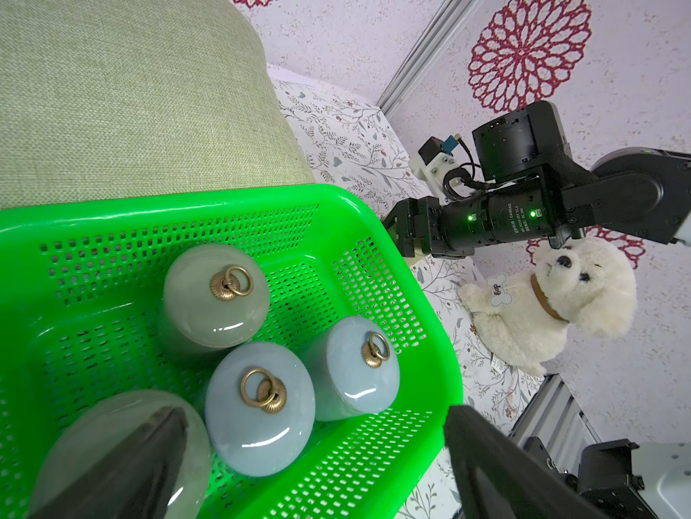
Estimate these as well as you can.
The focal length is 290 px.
lateral and vertical end effector move to the green basket seen at (198, 200): left: 10.1 cm and up: 2.0 cm
the blue-grey canister seen at (260, 436) along-axis offset from fingertips: 5.1 cm
the pale green canister seen at (77, 431) horizontal offset from tool tip: left: 12.3 cm
